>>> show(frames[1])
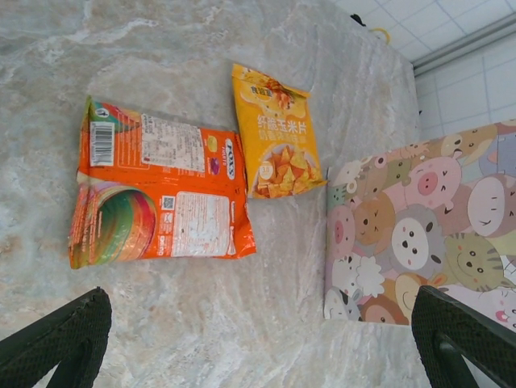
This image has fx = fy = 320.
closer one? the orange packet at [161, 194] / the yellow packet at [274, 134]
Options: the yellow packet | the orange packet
the orange packet
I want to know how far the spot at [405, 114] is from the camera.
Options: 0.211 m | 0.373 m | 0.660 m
0.660 m
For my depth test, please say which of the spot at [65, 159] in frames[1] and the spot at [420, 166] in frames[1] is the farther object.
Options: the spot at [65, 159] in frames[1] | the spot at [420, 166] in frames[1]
the spot at [420, 166] in frames[1]
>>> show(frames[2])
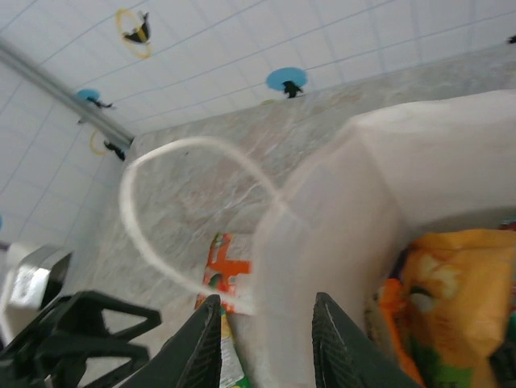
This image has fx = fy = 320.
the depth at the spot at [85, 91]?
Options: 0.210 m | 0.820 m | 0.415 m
0.820 m
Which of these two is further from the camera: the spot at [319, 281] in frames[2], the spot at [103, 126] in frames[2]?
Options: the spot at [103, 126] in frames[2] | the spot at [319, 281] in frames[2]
the spot at [103, 126] in frames[2]
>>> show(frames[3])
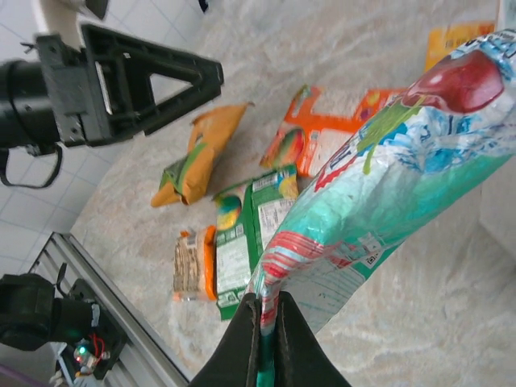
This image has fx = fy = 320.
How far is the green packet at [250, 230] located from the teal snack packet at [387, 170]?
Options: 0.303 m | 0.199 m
0.303 m
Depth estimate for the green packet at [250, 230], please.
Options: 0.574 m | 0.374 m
0.374 m
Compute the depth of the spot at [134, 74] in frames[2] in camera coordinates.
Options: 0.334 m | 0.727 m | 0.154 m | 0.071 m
0.727 m
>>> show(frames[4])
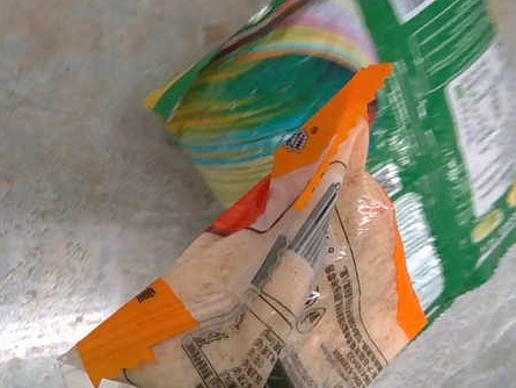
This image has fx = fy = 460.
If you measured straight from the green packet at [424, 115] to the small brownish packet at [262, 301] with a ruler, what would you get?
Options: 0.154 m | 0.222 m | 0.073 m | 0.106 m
0.106 m
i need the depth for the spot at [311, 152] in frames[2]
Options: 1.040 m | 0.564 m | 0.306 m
0.564 m
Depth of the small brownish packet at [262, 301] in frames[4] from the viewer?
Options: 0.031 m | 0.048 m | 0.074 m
0.074 m
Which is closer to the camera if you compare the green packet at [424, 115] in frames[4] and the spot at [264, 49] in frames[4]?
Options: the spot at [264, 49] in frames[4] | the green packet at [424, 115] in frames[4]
the spot at [264, 49] in frames[4]
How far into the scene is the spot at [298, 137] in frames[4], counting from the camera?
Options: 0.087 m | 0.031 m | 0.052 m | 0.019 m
0.087 m
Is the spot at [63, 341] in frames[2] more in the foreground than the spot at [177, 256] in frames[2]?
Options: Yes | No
Yes
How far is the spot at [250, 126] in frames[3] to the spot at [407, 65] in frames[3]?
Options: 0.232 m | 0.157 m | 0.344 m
0.232 m
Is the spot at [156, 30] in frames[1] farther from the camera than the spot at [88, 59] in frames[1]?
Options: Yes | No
Yes
